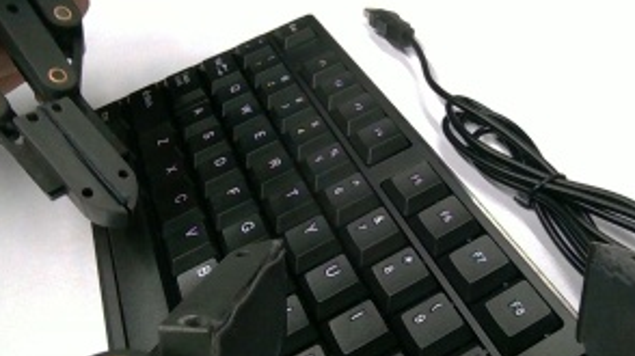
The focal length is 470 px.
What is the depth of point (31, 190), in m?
0.222
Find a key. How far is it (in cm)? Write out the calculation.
Pixel: (333, 275)
Opposite edges: (310, 298), (354, 275)
Apparent size = √((354 - 310)² + (298 - 275)²) = 50 px
Physical size ≈ 1.5 cm
Depth = focal length · physical size / apparent size = 470 · 1.5 / 50 = 14.1 cm
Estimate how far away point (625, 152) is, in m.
0.183
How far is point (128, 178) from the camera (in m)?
0.156
